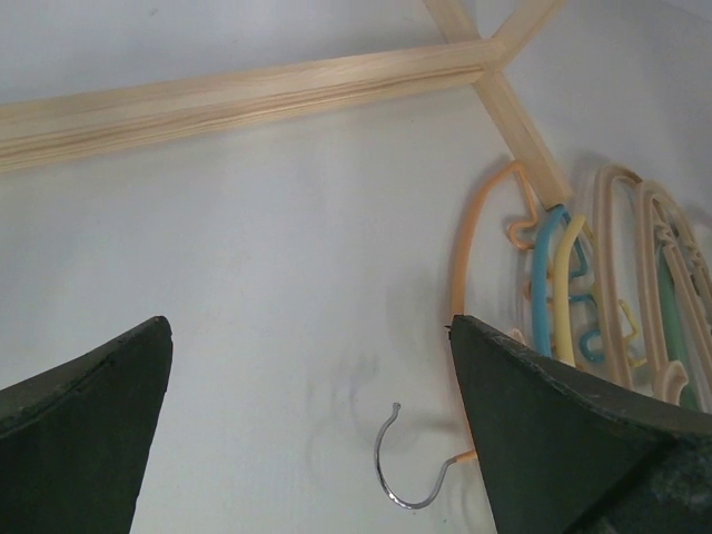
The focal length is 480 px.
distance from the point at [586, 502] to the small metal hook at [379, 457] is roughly 22 cm
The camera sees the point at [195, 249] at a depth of 28 cm.
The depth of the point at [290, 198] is 32 cm.
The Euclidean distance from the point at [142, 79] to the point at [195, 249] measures 13 cm.
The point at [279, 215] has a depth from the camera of 32 cm.
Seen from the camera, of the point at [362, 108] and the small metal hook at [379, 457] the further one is the point at [362, 108].
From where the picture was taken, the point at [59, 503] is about 8 cm away.
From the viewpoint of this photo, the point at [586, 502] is 8 cm away.
